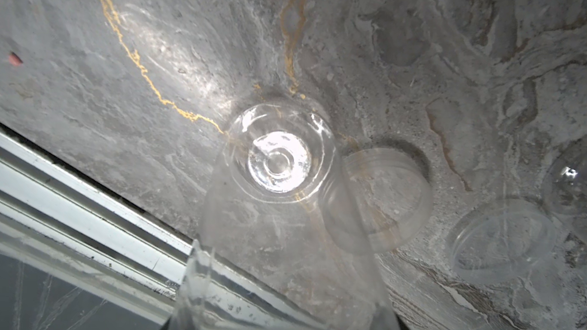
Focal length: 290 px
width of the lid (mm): 44
